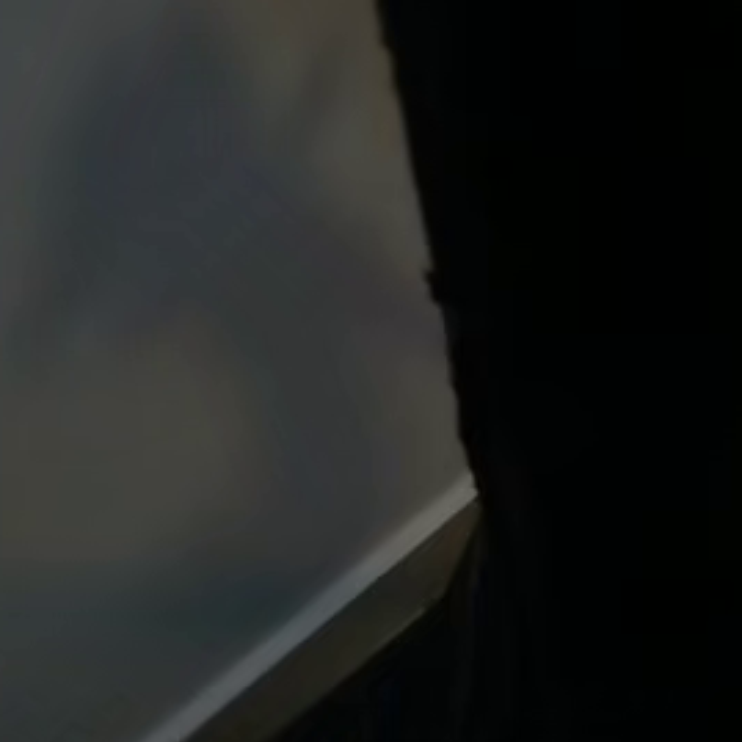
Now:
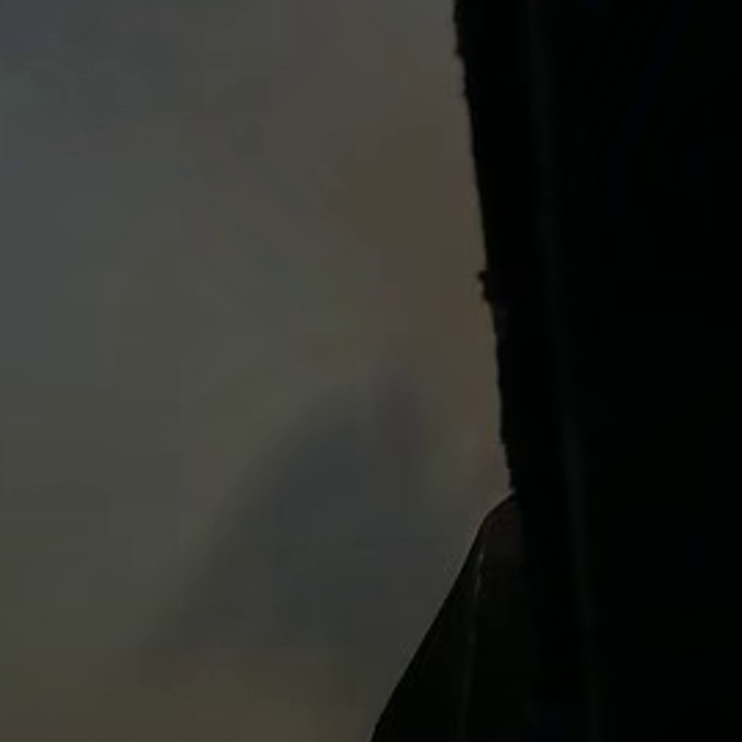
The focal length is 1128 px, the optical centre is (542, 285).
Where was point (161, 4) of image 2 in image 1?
out of view
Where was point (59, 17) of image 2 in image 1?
out of view
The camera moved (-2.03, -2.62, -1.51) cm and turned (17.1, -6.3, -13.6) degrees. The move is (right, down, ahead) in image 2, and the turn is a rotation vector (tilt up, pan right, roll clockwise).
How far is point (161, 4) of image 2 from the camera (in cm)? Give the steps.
Match in image 1: out of view, so can't triangulate
Estimated depth ≈ 33.9 cm
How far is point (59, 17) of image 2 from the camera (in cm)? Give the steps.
Match in image 1: out of view, so can't triangulate
Estimated depth ≈ 32.8 cm
